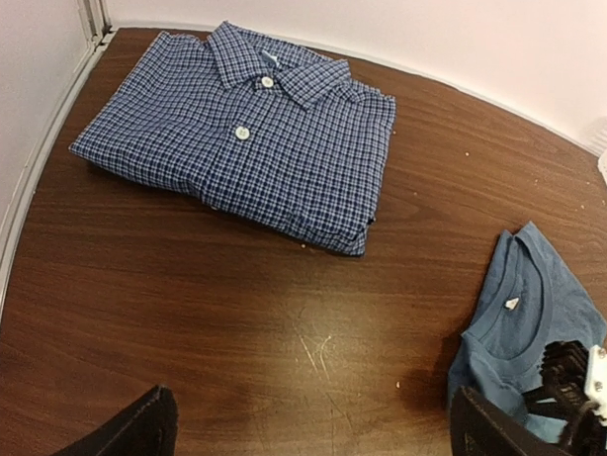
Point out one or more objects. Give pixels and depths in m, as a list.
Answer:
- teal t-shirt [524, 317]: 0.304 m
- blue-and-white checked shirt [247, 138]: 0.287 m

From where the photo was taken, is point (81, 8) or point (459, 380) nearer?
point (459, 380)

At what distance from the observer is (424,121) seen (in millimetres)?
405

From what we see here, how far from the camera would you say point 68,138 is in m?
0.29

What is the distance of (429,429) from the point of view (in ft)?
0.84

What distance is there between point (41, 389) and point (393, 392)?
0.31 m

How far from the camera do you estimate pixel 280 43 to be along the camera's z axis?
13.90 inches

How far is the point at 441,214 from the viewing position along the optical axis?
35.0 cm

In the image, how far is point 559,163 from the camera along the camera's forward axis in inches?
18.31

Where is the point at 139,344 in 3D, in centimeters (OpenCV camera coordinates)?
(-13.3, 9.3, 23.5)

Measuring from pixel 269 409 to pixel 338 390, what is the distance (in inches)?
2.37

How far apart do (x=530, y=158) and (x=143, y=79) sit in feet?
1.81

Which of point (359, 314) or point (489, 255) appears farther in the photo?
point (489, 255)

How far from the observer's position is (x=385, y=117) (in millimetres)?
345

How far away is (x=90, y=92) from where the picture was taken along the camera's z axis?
31.4cm

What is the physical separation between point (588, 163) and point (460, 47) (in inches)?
15.50

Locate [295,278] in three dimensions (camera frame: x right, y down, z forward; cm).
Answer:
(-0.7, 4.4, 28.6)

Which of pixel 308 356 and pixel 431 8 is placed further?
pixel 431 8
